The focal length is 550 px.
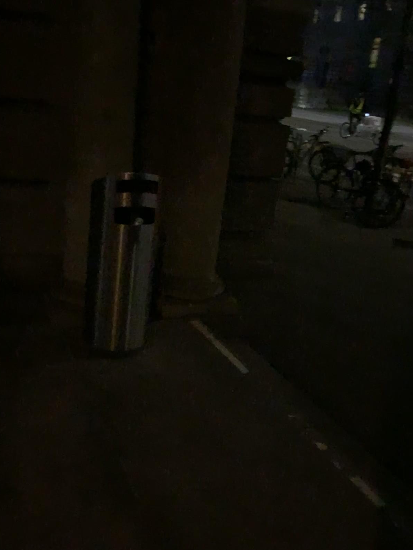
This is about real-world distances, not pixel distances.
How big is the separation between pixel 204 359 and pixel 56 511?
4.63 feet

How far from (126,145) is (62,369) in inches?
53.2

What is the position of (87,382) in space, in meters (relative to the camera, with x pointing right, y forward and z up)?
(-0.61, 2.80, -0.55)

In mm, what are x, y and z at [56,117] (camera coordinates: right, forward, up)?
(-993, 3607, 1051)

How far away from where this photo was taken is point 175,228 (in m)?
3.66

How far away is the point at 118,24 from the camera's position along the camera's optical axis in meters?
2.94

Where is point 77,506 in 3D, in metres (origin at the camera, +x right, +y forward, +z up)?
(-0.47, 1.98, -0.84)

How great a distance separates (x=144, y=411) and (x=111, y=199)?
41.9 inches

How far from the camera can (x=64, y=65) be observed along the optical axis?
3331mm

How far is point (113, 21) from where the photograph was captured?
292 cm

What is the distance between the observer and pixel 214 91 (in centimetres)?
332

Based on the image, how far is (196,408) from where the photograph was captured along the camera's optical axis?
106 inches

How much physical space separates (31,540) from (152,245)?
1906mm

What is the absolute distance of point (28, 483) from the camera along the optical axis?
206cm

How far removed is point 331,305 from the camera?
15.4ft

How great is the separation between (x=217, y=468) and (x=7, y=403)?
1.02 metres

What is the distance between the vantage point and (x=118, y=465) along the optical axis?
222 cm
